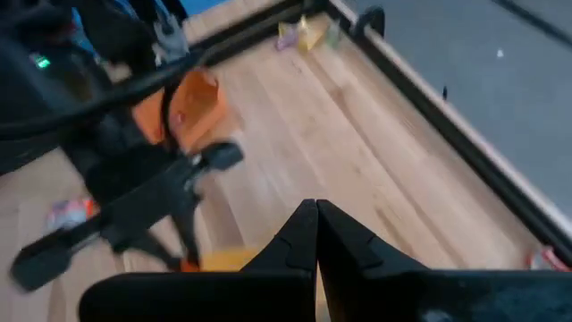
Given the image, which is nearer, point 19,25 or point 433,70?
point 19,25

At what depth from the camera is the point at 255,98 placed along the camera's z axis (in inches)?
20.37

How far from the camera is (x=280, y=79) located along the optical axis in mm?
527

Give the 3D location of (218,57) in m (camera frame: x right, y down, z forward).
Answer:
(-0.144, -0.204, 0.571)

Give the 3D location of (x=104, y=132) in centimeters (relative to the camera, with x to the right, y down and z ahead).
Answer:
(-13.2, -2.0, 20.3)

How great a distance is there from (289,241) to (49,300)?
1.719 feet

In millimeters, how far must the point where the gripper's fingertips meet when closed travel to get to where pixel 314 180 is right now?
315

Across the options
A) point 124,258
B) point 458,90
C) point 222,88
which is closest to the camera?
point 124,258

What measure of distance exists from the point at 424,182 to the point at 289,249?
369 millimetres

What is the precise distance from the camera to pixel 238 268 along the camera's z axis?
365 mm

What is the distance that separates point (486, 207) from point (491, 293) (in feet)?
1.292

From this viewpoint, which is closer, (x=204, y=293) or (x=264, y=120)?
(x=204, y=293)

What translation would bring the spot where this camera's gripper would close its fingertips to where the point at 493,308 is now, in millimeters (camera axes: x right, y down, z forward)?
(15, 0, -73)

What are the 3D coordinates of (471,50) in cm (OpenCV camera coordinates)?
(96.5, -59.3, 154.5)

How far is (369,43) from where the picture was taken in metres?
0.512

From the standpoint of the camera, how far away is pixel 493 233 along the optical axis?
345mm

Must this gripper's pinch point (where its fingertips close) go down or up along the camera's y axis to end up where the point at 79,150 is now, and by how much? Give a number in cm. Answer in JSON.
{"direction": "up", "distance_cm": 2.6}

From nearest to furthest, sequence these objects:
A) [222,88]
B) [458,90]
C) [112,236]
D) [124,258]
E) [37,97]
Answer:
[37,97] → [112,236] → [124,258] → [222,88] → [458,90]

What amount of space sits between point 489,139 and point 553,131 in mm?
264

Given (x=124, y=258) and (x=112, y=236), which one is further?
(x=124, y=258)

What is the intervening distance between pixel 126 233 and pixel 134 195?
0.041 metres

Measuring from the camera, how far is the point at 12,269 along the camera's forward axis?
0.183m

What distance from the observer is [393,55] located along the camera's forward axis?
492 millimetres

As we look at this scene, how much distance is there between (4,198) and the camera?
20.62 inches

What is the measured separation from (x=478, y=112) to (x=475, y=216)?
1.259 m

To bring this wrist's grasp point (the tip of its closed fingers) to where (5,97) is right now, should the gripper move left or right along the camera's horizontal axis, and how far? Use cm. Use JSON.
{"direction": "left", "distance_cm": 14.8}

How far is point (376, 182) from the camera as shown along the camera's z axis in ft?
1.320
